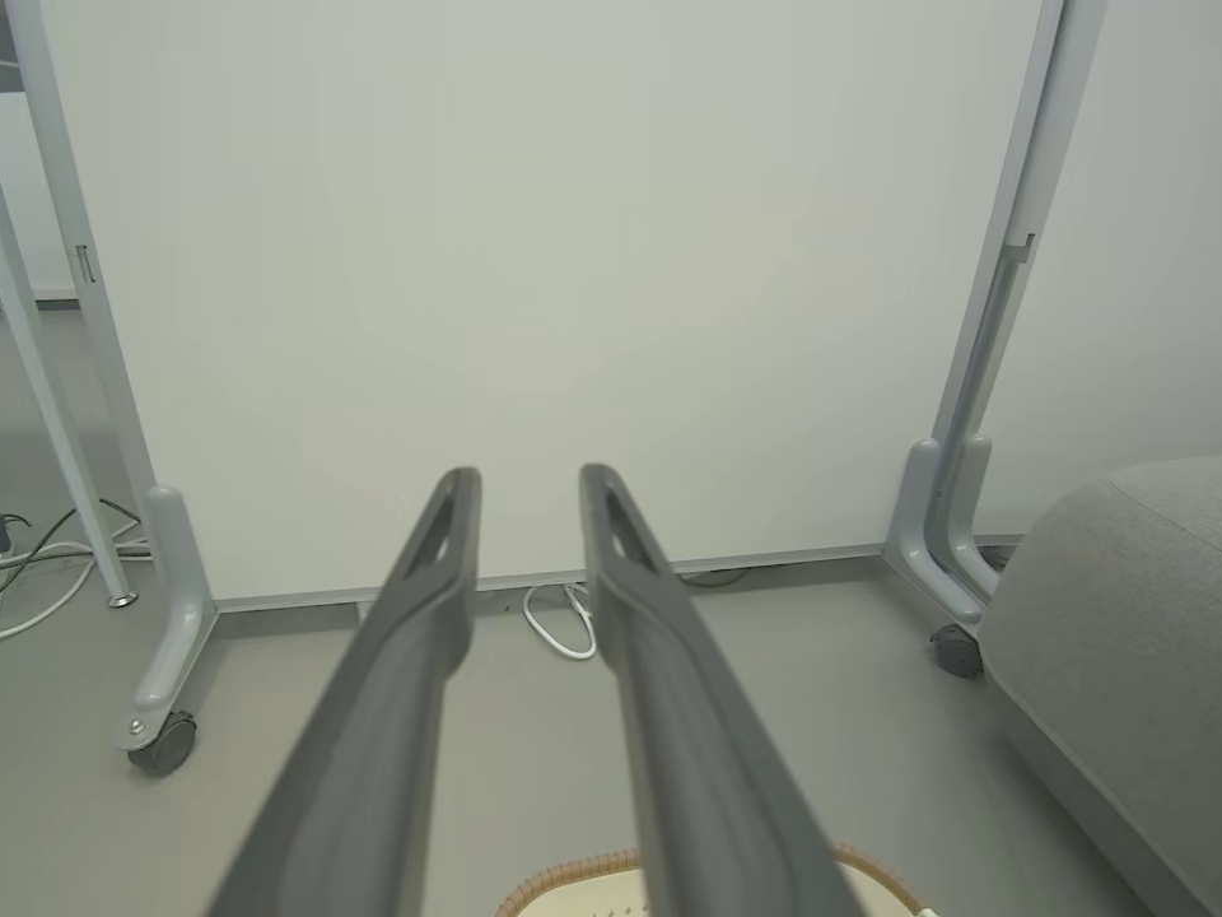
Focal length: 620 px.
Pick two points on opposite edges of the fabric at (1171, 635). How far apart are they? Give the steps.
Physical size ≈ 32.1 cm
Edge pixels: (1171, 462), (1171, 870)
Apparent size = 870 - 462 = 408 px
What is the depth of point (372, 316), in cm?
65.8
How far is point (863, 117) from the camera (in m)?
0.638
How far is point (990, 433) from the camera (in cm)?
83.2
